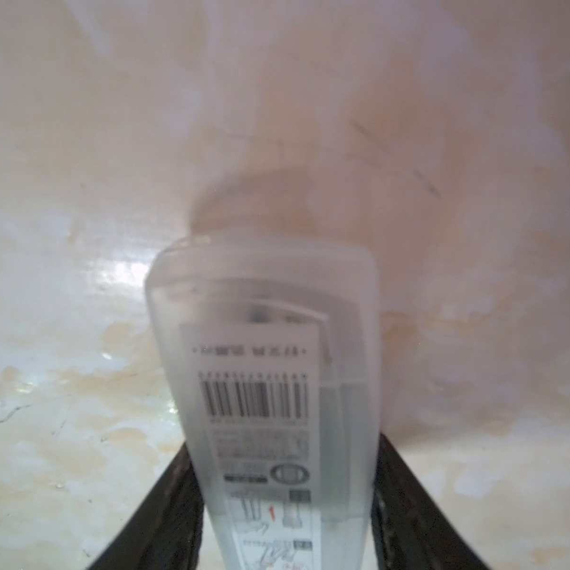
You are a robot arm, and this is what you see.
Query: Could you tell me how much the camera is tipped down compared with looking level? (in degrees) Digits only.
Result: 60
